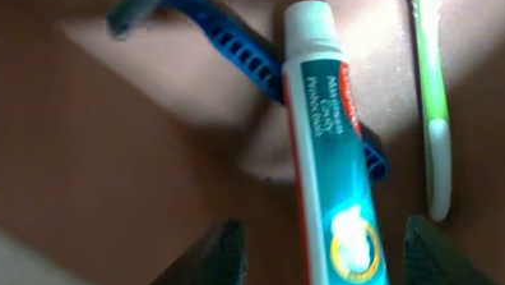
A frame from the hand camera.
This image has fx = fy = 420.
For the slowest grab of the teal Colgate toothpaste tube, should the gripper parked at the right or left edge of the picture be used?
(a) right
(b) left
(b) left
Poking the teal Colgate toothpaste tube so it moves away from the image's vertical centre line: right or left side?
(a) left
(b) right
(a) left
